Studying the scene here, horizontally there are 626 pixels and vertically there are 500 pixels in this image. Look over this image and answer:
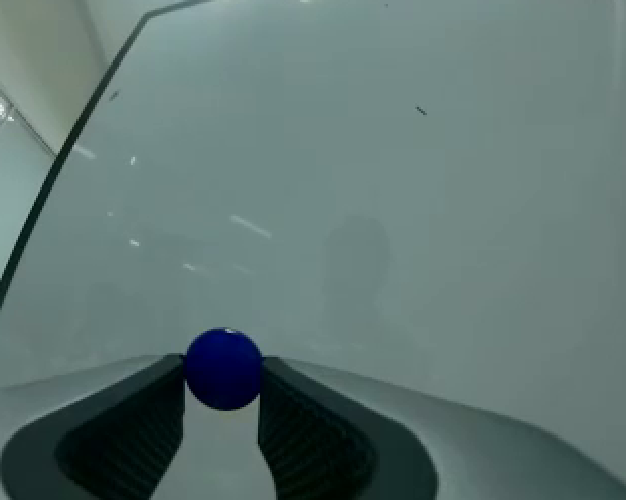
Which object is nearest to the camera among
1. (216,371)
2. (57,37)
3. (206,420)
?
(216,371)

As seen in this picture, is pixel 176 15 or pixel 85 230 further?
pixel 176 15

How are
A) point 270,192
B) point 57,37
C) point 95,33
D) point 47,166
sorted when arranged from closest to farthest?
point 270,192 → point 57,37 → point 95,33 → point 47,166

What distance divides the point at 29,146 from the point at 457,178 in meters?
3.140

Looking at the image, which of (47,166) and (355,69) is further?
(47,166)

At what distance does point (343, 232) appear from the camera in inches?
8.74

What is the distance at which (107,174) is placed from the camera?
0.270m

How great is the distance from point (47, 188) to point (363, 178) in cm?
36.6

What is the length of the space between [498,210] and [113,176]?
349mm

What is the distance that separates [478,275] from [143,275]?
0.817ft

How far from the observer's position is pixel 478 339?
19.0cm

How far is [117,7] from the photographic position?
166.0 centimetres

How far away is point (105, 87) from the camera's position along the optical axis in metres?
0.326

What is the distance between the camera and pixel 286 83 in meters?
0.276

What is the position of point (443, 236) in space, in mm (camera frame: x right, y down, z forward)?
(90, -8, 213)

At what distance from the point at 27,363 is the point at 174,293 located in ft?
0.608

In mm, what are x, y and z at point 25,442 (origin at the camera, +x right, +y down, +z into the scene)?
(-51, 41, 38)

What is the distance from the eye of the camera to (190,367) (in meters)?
0.107

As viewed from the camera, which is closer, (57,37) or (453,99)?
(453,99)

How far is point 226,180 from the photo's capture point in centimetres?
24.8

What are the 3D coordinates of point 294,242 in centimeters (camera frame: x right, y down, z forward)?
(-1.3, -0.5, 22.3)

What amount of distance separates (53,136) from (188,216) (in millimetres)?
3130

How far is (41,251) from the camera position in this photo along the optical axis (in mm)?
248
